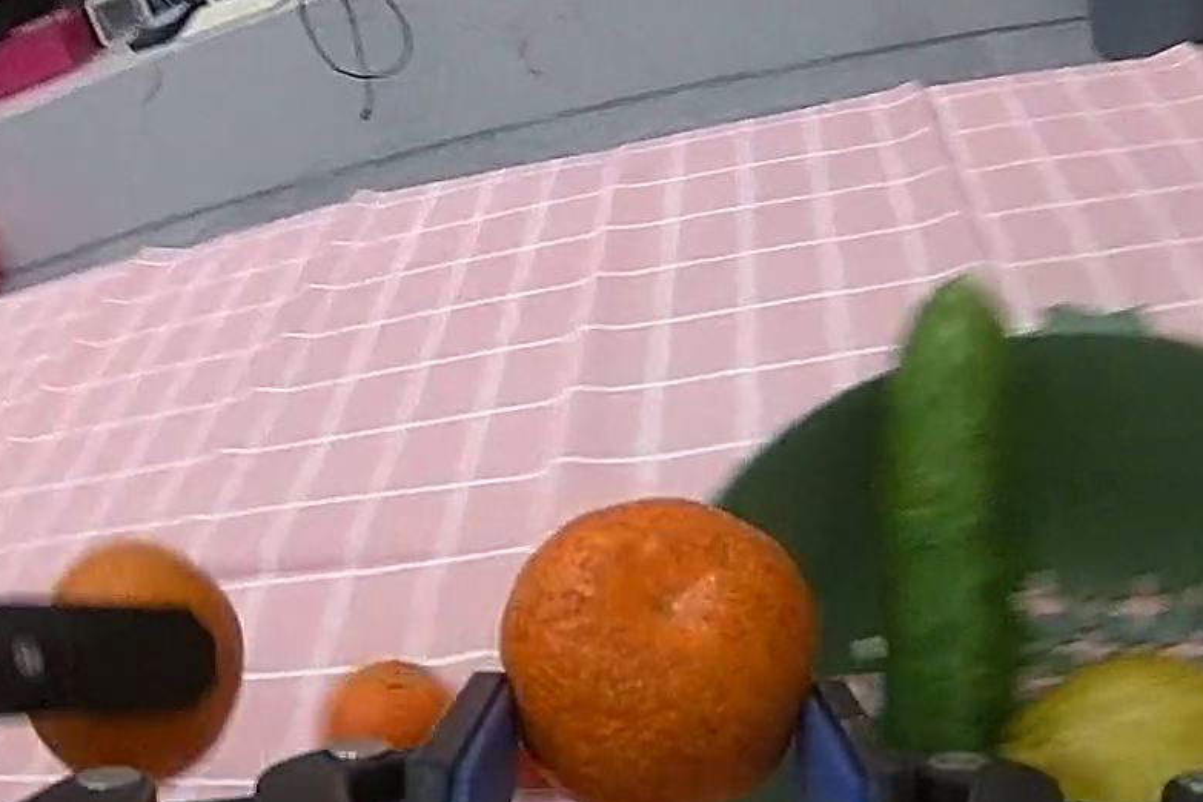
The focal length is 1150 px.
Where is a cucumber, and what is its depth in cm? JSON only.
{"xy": [944, 527], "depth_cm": 27.0}
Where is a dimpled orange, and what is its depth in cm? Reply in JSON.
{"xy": [656, 656], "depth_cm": 13.0}
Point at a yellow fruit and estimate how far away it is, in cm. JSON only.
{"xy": [1139, 727], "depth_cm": 22.6}
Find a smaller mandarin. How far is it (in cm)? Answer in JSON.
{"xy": [386, 705], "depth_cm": 32.0}
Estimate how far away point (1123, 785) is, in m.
0.221
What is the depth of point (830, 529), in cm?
30.7
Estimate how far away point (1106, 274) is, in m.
0.459
